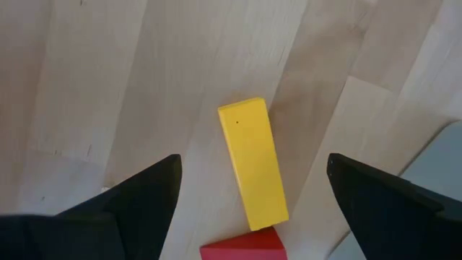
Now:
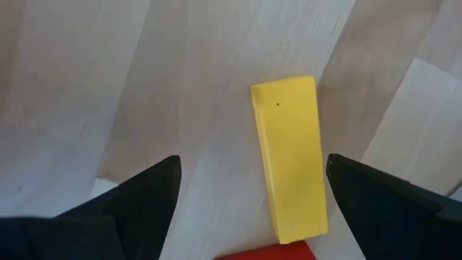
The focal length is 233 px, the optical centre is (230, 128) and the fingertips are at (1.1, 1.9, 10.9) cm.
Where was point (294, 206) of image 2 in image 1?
[259, 199]
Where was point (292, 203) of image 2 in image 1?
[257, 197]
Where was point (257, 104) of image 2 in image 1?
[222, 121]
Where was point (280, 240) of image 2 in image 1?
[250, 227]
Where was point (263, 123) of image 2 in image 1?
[227, 136]
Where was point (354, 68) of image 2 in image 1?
[300, 87]
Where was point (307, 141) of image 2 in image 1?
[264, 149]
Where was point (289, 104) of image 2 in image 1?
[246, 121]
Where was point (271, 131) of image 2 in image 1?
[234, 142]
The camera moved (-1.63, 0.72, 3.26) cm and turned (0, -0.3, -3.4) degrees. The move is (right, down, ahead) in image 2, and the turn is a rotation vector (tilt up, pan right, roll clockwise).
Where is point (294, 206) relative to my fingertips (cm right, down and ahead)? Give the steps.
Same point in image 1: (259, 199)
Lens distortion: small
Without the rotation = (259, 199) rotated by (0, 0.3, 3.4) degrees = (256, 201)
Parallax in x = 256 - 294 = -38 px
Pixels from centre = 256 - 230 = 26 px
Depth = (focal length * move right - pixels from centre * move ahead) / parallax = (233 * (-1.63) - 26 * 3.26) / (-38) = (-379.79 - 84.76) / (-38) = -464.55 / (-38) = 12.2 cm
Right of the camera = (x - centre x) * depth / focal length = (294 - 230) * 12.2 / 233 = 3.4 cm
Down from the camera = (y - centre y) * depth / focal length = (206 - 128) * 12.2 / 233 = 4.1 cm
From the fingertips = (right, down, depth) - fingertips = (3.4, 4.1, 12.2) - (1.1, 1.9, 10.9) = (2.3, 2.2, 1.3) cm
Would the fingertips close on that exact spot? no
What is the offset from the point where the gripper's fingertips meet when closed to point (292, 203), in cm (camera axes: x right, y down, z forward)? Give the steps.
Same point in image 1: (257, 197)
Lens distortion: small
Without the rotation = (257, 197) rotated by (0, 0.3, 3.4) degrees = (254, 199)
Parallax in x = 254 - 292 = -38 px
Pixels from centre = 254 - 230 = 24 px
Depth = (focal length * move right - pixels from centre * move ahead) / parallax = (233 * (-1.63) - 24 * 3.26) / (-38) = (-379.79 - 78.24) / (-38) = -458.03 / (-38) = 12.1 cm
Right of the camera = (x - centre x) * depth / focal length = (292 - 230) * 12.1 / 233 = 3.2 cm
Down from the camera = (y - centre y) * depth / focal length = (203 - 128) * 12.1 / 233 = 3.9 cm
From the fingertips = (right, down, depth) - fingertips = (3.2, 3.9, 12.1) - (1.1, 1.9, 10.9) = (2.1, 2.0, 1.2) cm
Would the fingertips close on that exact spot? no
